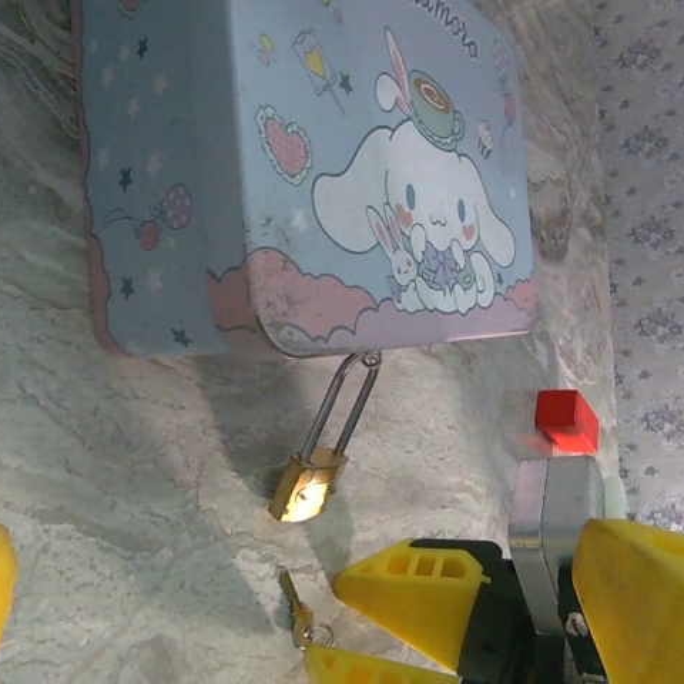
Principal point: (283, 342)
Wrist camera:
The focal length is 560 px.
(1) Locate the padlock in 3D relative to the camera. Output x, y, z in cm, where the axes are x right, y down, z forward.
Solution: (1.1, 4.9, 21.1)
